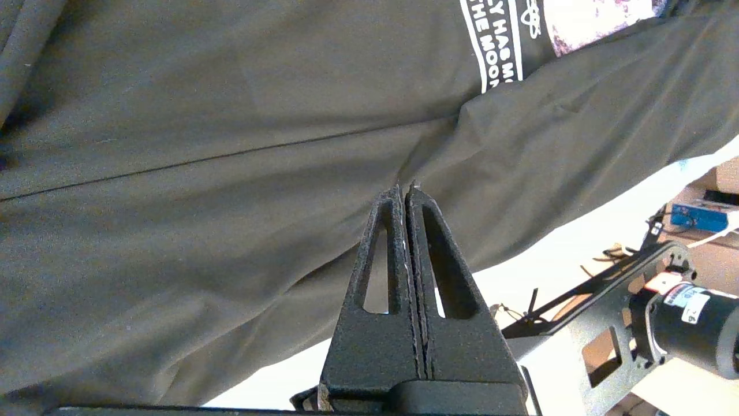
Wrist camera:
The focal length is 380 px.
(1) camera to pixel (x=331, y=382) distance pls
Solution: The depth is 7.0 cm.
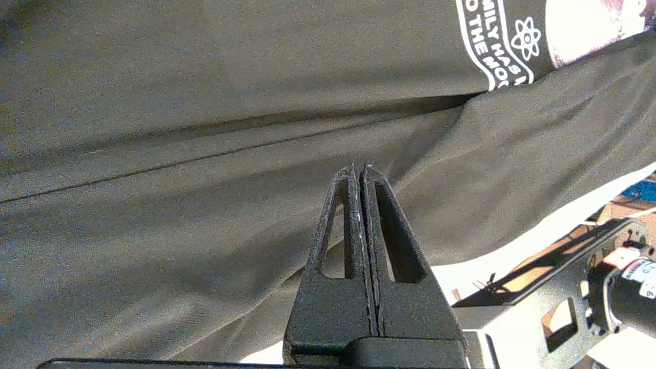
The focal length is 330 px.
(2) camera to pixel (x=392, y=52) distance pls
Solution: The depth is 15.8 cm.
